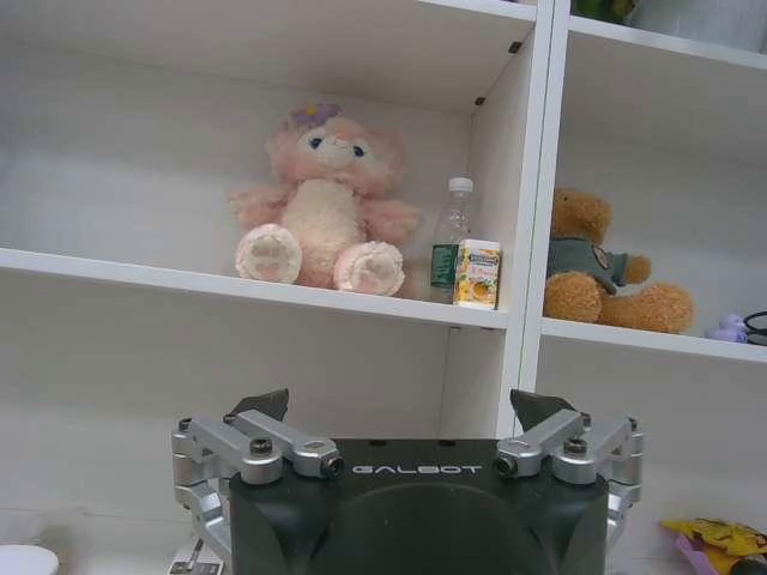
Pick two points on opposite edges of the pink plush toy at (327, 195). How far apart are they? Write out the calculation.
True size ≈ 20.2 cm
Opposite edges: (257, 187), (414, 207)
Size in the image = sqrt((414 - 257)^2 + (207 - 187)^2) = 158 px
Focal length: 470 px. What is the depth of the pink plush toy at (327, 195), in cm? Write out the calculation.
Distance = focal length * true size / size in the image = 470 * 20.2 / 158 = 60.1 cm
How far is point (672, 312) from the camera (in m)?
0.55
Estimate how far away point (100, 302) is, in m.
0.68
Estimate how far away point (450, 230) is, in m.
0.61
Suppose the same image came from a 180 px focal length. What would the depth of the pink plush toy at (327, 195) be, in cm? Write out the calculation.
Distance = focal length * true size / size in the image = 180 * 20.2 / 158 = 23.0 cm
